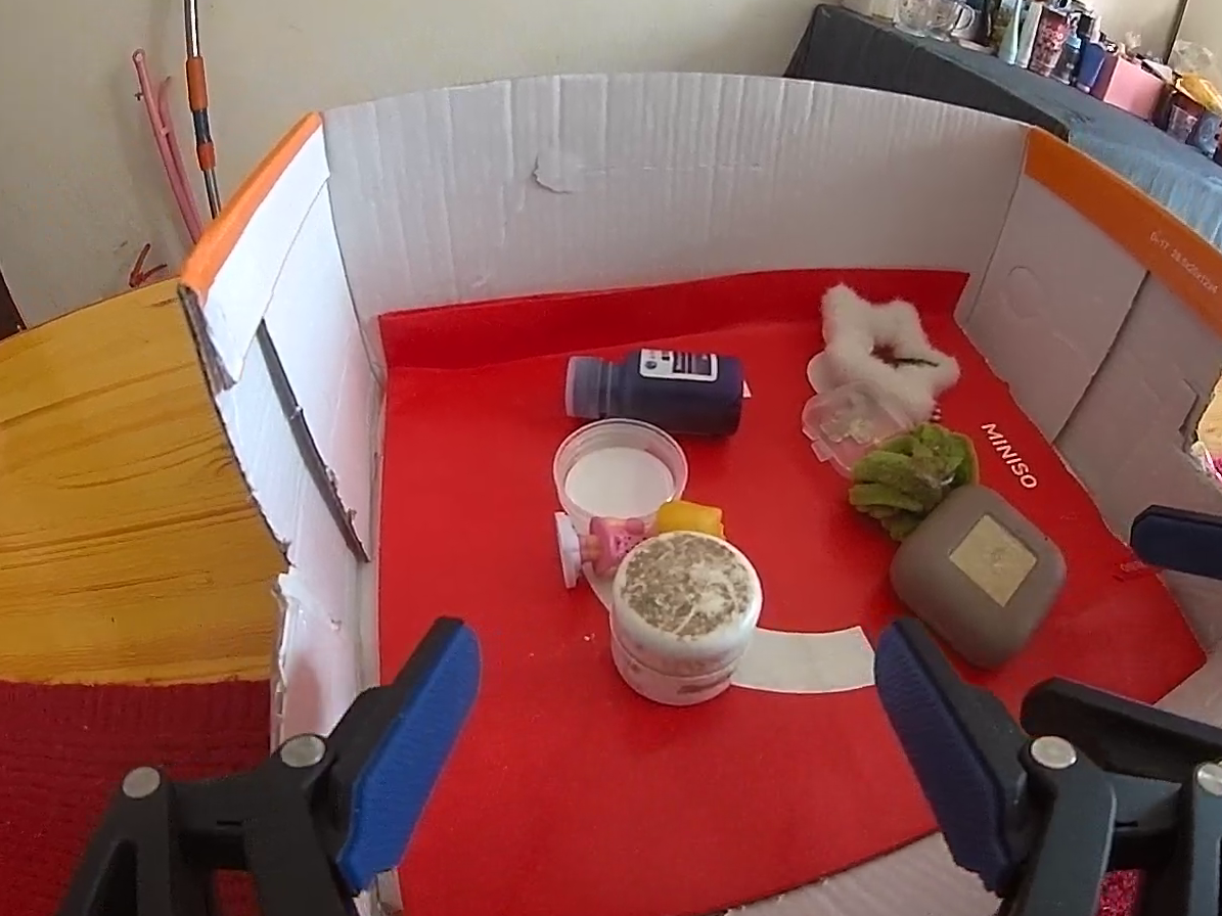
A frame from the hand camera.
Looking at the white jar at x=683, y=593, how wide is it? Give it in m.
0.033 meters
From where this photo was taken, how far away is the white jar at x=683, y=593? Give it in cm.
14.1 centimeters
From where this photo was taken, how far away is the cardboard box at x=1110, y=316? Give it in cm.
19.7 centimeters
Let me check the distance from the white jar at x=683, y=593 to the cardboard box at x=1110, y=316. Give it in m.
0.197 meters
